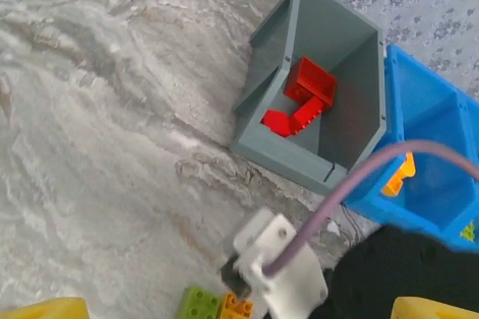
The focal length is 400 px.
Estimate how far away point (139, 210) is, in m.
0.40
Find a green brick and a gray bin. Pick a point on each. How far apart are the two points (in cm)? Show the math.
Green brick: at (198, 306), depth ≈ 37.0 cm
Gray bin: at (311, 25), depth ≈ 56.9 cm
Difference in the image plane ≈ 36.2 cm
Depth difference = 56.9 - 37.0 = 19.9 cm
Straight-line distance = √(difference in the image plane² + depth difference²) = √(36.2² + 19.9²) = 41.3 cm
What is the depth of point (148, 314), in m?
0.36
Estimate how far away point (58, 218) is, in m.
0.36
